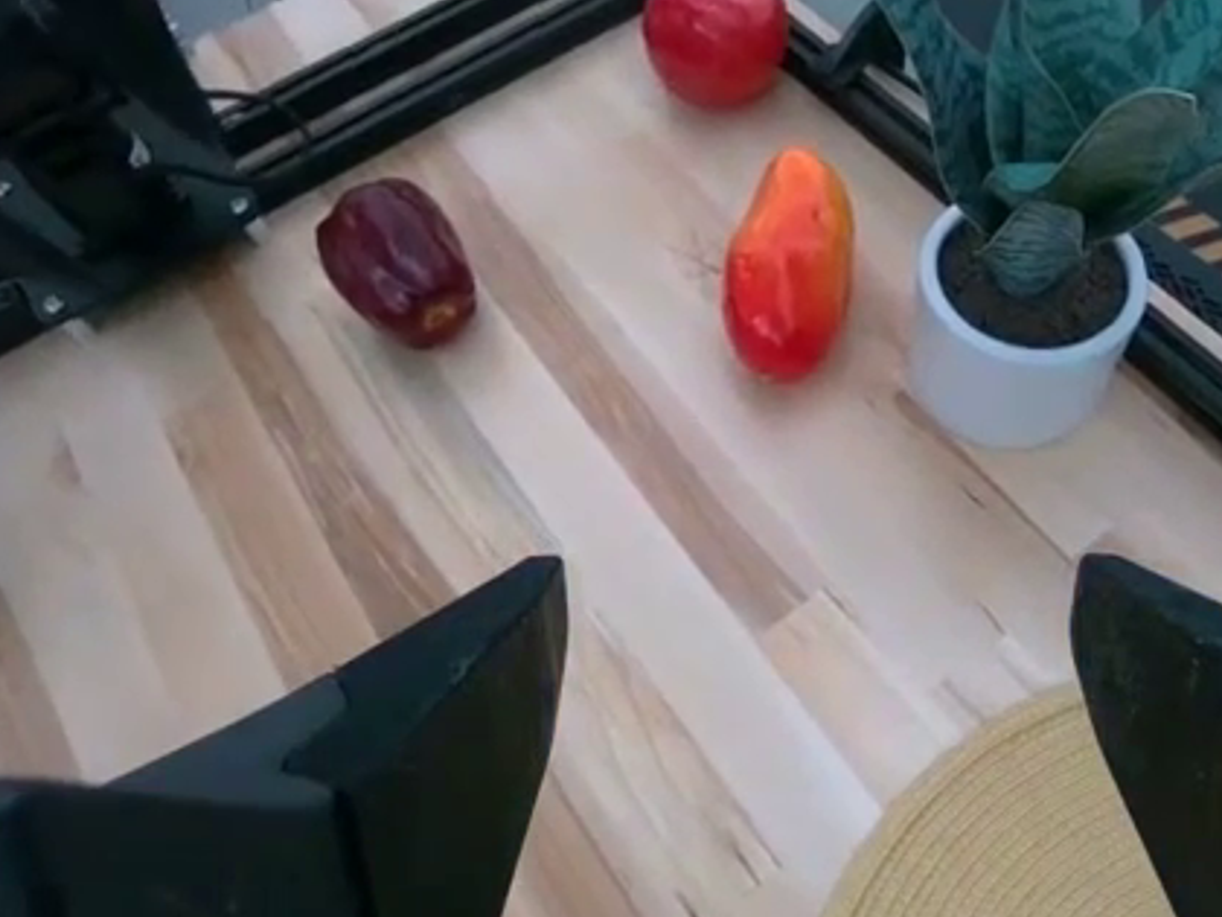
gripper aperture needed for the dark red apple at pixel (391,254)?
approximately 85 mm
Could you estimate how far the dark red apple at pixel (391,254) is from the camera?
approximately 456 mm
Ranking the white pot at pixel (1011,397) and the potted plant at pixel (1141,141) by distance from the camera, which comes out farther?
the white pot
